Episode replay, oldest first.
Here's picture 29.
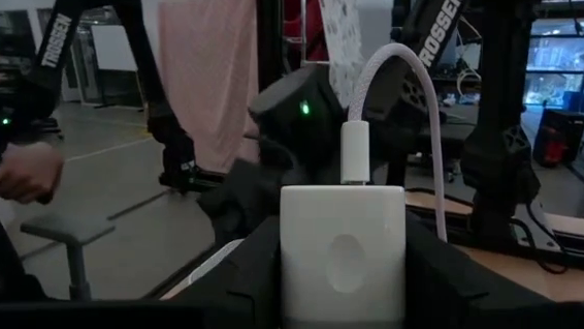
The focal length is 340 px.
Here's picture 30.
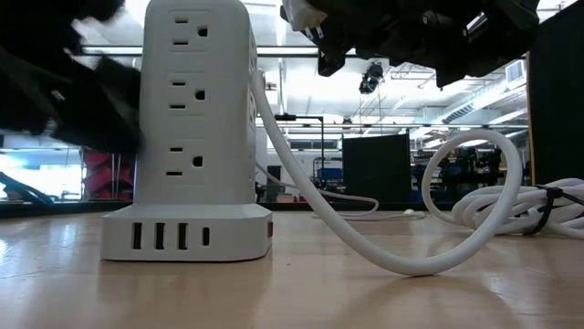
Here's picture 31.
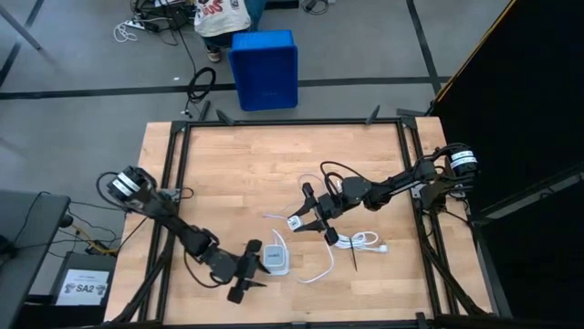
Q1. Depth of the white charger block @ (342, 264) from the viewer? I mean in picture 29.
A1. around 0.08m

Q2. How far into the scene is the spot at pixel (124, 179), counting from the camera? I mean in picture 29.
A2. around 3.05m

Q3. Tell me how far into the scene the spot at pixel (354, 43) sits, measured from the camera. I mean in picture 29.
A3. around 2.56m

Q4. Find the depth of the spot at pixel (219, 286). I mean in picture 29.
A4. around 0.06m

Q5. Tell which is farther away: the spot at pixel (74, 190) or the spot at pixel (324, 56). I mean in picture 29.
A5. the spot at pixel (74, 190)

